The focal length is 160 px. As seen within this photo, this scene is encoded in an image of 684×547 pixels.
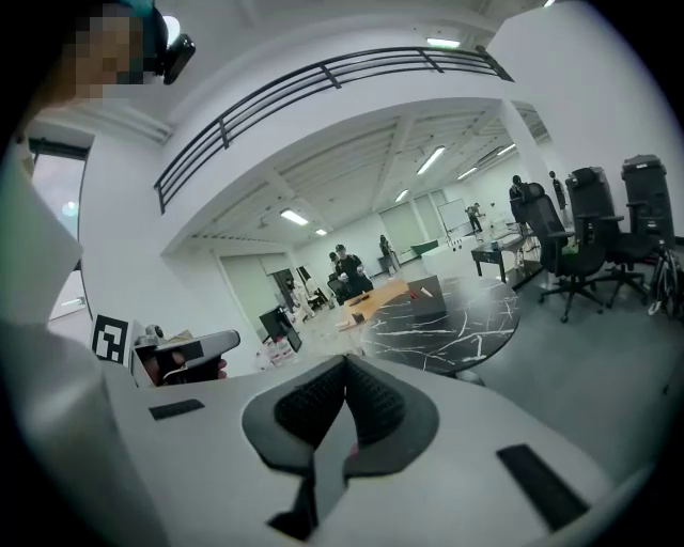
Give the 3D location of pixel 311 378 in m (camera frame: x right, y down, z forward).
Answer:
(-0.017, 0.054, 0.073)

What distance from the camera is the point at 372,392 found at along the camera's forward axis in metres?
0.076

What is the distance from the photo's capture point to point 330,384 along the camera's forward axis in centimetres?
8.6

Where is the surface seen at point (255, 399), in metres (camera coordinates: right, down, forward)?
(-0.037, 0.052, 0.052)

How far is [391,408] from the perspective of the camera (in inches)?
2.42

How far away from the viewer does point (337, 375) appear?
92 millimetres

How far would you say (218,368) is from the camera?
173 millimetres

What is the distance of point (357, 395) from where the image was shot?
3.51 inches

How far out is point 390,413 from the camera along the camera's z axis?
61mm

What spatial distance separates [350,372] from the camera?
95 mm

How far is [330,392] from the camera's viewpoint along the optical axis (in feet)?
0.282
